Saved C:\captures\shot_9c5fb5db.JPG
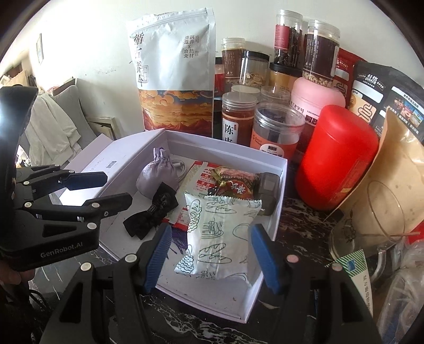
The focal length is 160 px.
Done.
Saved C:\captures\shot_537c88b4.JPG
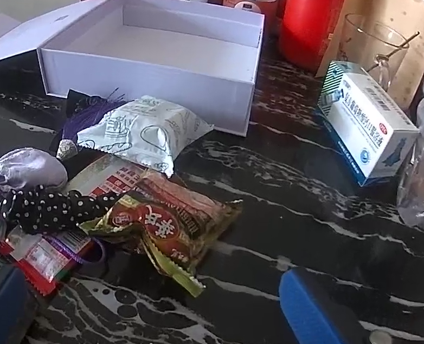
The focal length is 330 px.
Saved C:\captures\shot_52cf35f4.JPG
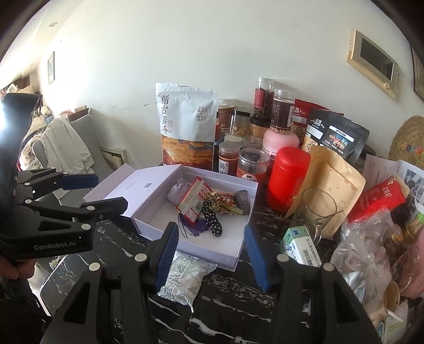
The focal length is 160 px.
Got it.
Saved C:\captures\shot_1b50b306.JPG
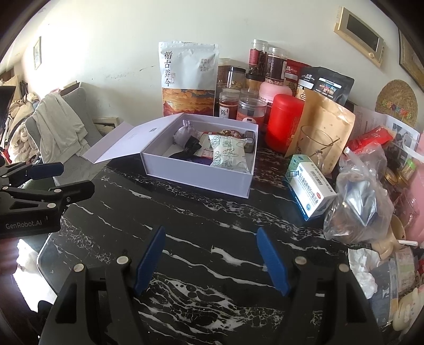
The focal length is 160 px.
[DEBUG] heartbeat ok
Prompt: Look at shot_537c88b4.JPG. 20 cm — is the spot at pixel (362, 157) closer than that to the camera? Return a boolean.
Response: false

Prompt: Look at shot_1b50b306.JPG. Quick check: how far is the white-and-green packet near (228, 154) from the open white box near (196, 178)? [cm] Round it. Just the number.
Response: 8

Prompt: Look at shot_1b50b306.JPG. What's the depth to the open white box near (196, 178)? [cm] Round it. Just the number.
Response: 32

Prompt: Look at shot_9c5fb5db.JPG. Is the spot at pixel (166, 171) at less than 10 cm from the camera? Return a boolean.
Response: false

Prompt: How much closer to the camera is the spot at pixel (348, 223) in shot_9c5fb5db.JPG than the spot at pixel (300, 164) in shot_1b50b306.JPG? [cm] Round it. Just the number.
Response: 14

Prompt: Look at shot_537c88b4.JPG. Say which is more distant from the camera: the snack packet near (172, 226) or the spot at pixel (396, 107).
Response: spot at pixel (396, 107)

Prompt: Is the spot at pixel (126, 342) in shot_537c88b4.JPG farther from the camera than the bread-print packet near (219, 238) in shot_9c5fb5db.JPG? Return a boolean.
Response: true

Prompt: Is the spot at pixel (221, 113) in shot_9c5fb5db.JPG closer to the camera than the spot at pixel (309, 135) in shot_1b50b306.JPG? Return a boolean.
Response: true

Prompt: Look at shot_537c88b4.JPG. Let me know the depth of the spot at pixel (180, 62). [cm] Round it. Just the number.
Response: 42

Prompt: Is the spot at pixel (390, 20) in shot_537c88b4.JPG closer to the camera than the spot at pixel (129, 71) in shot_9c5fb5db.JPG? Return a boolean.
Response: true

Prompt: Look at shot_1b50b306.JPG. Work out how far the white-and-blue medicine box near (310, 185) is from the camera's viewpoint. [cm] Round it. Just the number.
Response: 26

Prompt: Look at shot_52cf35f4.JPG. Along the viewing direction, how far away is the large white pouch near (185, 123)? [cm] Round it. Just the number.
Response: 42

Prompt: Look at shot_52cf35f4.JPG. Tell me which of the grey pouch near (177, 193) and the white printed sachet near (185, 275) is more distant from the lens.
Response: grey pouch

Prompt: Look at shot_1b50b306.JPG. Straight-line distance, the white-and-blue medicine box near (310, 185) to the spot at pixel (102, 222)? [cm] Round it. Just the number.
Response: 40

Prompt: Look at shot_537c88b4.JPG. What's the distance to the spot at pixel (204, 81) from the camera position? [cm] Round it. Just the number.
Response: 30

